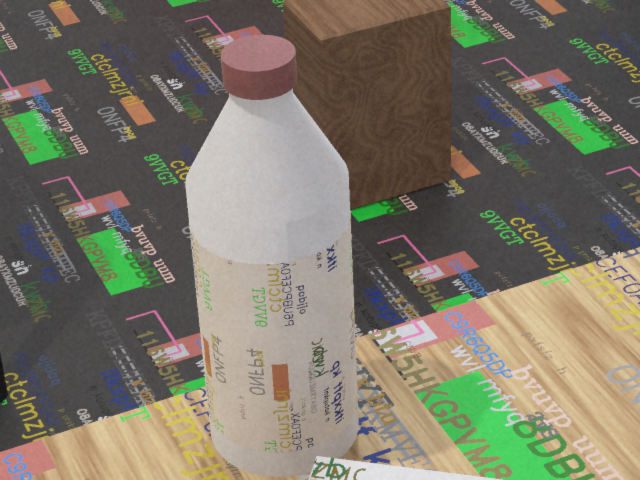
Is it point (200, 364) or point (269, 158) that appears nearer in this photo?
point (269, 158)

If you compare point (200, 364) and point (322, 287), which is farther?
point (200, 364)

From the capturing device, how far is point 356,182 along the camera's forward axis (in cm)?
207.9

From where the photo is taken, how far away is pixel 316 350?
0.766 metres

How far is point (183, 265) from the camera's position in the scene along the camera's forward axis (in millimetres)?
2025

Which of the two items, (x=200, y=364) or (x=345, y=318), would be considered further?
(x=200, y=364)

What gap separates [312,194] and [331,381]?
9.7cm

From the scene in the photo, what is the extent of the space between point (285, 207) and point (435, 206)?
1386 mm

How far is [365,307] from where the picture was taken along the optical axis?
1947mm

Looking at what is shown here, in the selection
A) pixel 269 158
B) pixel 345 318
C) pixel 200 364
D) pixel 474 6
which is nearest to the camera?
pixel 269 158

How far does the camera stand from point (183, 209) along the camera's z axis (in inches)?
83.39

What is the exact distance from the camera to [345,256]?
2.486ft

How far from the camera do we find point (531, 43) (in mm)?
2410

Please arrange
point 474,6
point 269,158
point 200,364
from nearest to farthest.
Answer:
point 269,158, point 200,364, point 474,6

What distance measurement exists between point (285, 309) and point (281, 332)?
1.2 cm

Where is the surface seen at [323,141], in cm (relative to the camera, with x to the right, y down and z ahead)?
(0.1, -4.1, 73.9)

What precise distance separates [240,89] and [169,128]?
5.148ft

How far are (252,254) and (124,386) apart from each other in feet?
3.756

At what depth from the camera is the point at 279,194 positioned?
28.42 inches

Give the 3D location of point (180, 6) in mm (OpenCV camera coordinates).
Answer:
(-198, -331, 2541)

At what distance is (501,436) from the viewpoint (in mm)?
818

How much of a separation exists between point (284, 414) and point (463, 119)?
4.945 ft

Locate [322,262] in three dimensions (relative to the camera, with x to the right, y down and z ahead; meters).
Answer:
(0.001, 0.009, 0.744)
